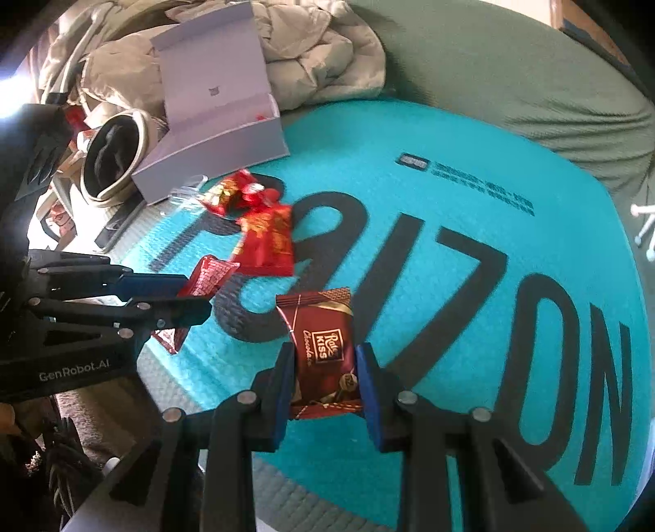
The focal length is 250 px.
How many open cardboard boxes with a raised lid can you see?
There is one open box with a raised lid.
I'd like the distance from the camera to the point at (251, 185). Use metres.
0.225 meters.
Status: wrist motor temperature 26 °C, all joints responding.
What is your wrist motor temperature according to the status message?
My wrist motor temperature is 26 °C.
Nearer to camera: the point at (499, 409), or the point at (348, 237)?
The point at (499, 409).
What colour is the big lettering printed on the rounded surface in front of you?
Dark grey
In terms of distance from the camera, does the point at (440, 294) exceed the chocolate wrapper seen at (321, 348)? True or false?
True.
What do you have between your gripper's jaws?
A shiny wrapped candy
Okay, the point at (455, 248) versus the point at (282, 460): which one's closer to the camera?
The point at (282, 460).
